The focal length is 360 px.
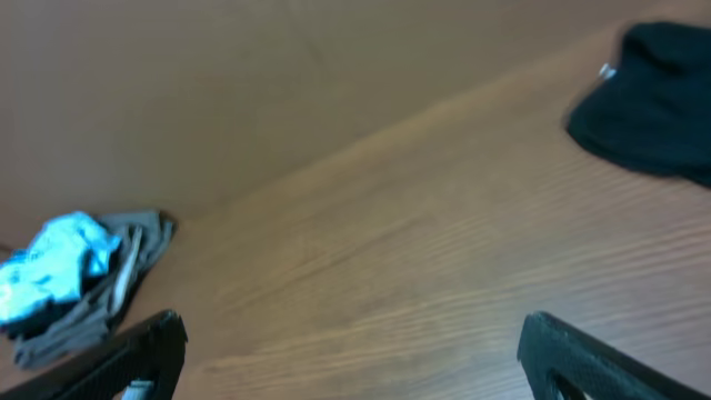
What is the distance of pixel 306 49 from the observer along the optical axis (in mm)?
567

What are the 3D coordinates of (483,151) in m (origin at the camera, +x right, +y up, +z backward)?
(0.178, 0.063, -0.487)

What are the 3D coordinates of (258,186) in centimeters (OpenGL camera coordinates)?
(-19.5, 2.5, -74.7)

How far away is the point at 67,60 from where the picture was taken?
1.858 ft

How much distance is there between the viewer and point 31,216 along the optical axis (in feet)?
2.595

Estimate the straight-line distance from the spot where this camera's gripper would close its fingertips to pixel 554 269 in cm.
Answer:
30.2

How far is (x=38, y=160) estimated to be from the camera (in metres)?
0.693

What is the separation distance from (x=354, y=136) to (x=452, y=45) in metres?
0.225

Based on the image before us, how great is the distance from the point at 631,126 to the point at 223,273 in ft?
1.925

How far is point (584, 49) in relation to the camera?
53.1 centimetres

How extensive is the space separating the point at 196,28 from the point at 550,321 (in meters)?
0.611

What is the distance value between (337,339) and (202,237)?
1.432 ft

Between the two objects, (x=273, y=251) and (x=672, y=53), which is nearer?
(x=672, y=53)

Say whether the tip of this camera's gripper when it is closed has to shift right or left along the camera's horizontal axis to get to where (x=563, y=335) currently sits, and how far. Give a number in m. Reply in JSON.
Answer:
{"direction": "right", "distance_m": 0.046}

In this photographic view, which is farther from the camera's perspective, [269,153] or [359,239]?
[269,153]

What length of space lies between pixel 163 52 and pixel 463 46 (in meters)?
0.474

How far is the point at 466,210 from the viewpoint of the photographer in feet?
1.414

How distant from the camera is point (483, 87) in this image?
594 mm

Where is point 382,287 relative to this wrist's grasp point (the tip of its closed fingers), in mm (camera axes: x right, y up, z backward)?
(35, -67, -320)

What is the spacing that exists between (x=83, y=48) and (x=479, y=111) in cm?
62.2

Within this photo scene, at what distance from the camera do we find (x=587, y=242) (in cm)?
33.2

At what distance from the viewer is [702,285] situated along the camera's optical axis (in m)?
0.268

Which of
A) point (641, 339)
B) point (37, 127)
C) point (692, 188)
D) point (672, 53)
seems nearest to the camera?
point (641, 339)

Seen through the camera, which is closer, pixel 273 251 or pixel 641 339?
pixel 641 339

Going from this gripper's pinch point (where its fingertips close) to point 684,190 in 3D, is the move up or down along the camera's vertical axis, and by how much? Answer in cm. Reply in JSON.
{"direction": "up", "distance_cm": 4.2}

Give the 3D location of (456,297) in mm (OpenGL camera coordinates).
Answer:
(104, -99, -361)

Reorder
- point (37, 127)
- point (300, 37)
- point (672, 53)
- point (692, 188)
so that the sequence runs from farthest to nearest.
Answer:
point (37, 127), point (300, 37), point (672, 53), point (692, 188)
